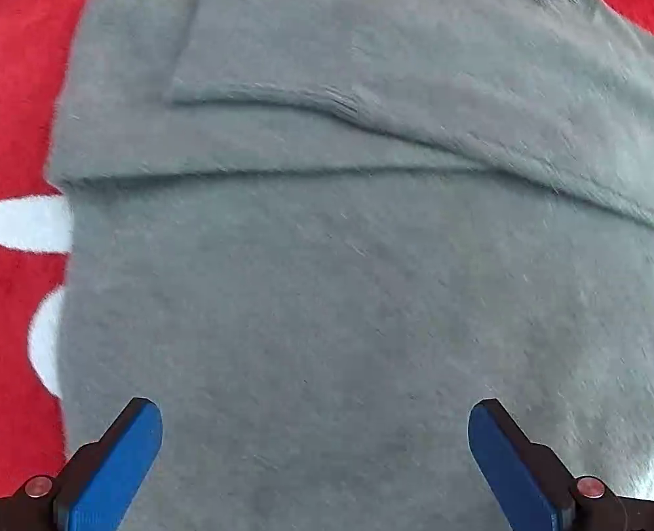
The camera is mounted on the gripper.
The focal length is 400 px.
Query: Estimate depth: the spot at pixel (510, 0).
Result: approximately 195mm
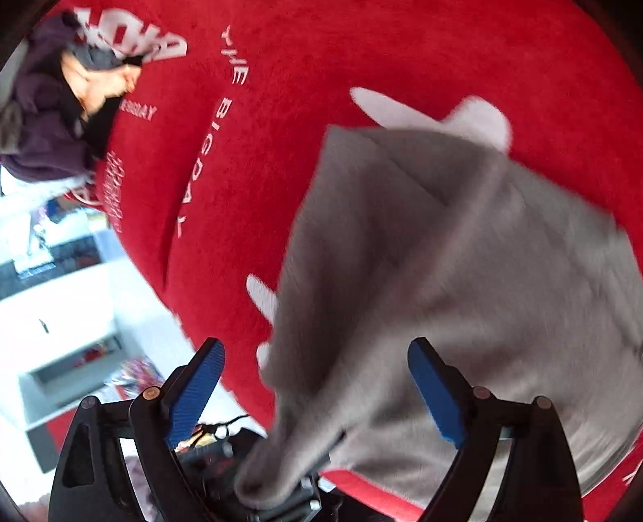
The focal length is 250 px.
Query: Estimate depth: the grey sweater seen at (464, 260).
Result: approximately 123mm
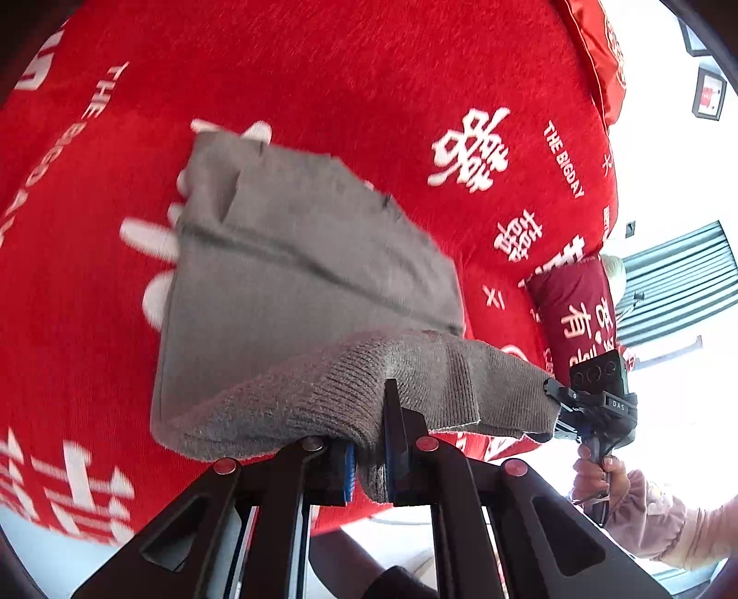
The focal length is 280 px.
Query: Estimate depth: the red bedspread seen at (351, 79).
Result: approximately 299mm
